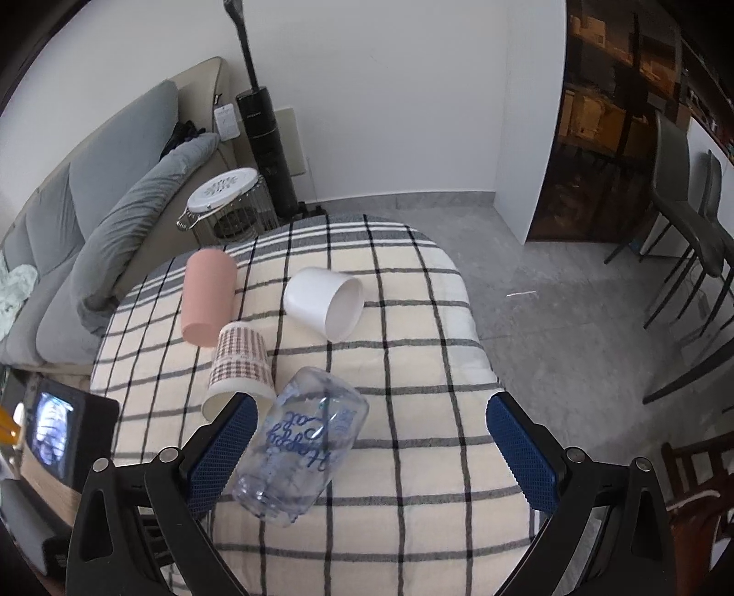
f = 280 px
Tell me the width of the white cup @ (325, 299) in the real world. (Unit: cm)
8.3

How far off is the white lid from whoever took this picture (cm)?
51.7

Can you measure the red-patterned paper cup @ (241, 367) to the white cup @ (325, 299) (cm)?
9.6

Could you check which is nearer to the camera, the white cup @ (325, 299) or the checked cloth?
checked cloth

